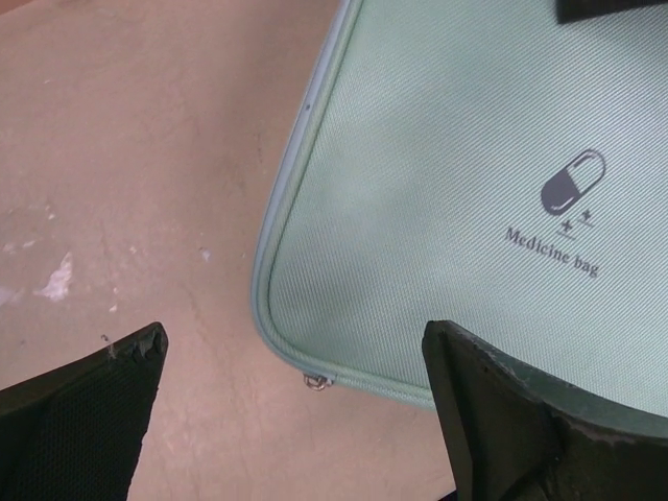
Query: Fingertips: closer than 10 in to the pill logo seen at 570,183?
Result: Yes
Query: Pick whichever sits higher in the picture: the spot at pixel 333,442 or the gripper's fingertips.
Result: The gripper's fingertips
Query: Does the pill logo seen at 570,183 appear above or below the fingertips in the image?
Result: Above
